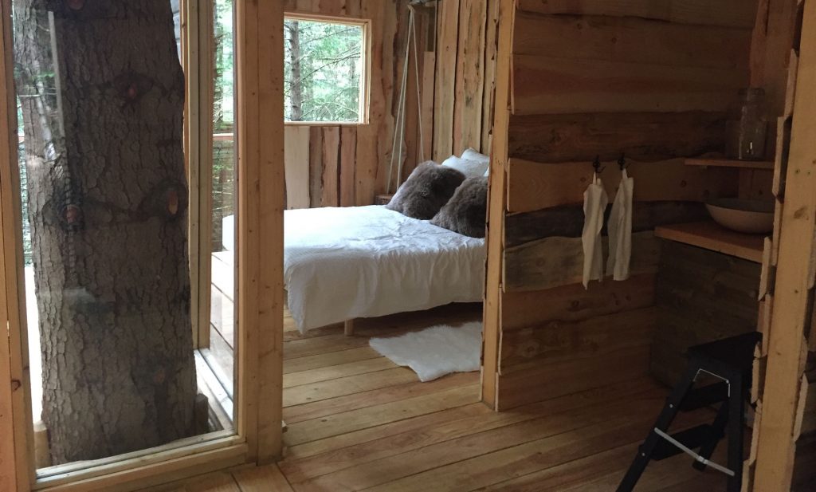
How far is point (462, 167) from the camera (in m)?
5.29
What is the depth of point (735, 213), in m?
3.02
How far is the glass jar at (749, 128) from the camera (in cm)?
310.9
